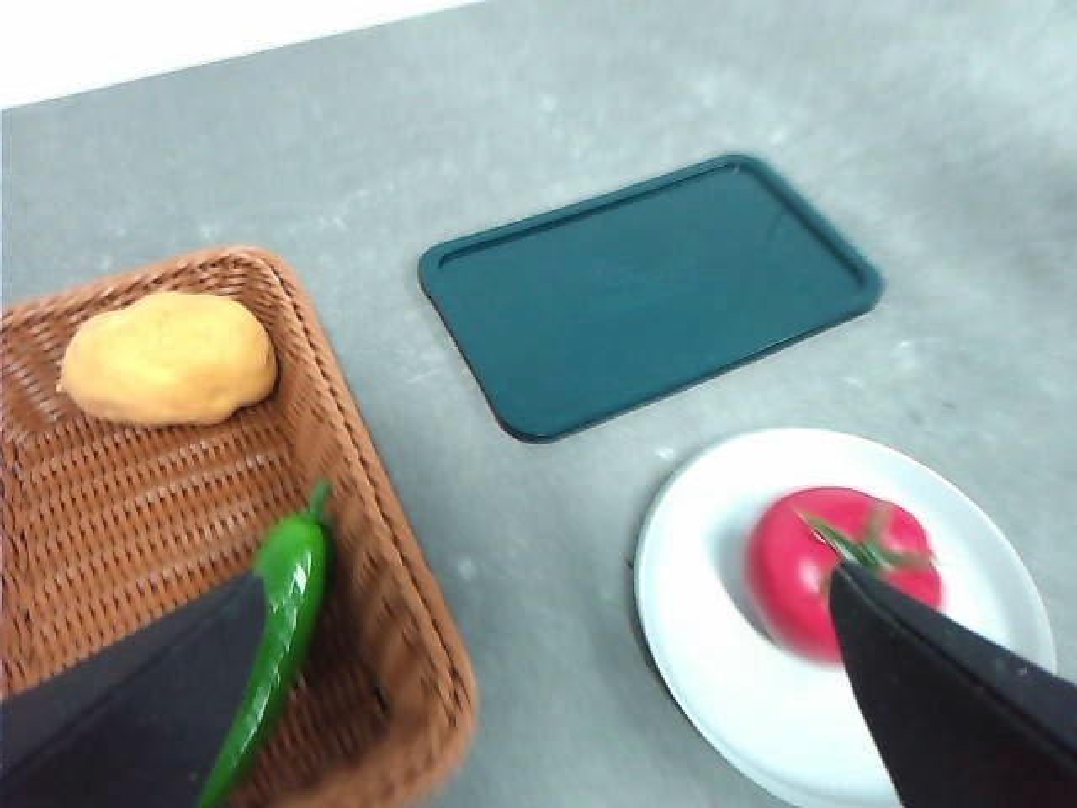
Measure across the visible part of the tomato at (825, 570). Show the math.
True size ≈ 8.2 cm
Edges: (757, 608), (916, 520)
Apparent size = √((916 − 757)² + (608 − 520)²) = 182 px
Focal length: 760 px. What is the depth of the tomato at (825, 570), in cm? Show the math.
Distance from the camera = focal length × true size ÷ apparent size = 760 × 8.2 ÷ 182 = 34.2 cm
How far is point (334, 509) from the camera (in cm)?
34.8
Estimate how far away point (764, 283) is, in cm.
49.1
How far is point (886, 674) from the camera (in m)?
0.10
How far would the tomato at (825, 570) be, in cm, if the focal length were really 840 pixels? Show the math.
Distance from the camera = focal length × true size ÷ apparent size = 840 × 8.2 ÷ 182 = 37.8 cm
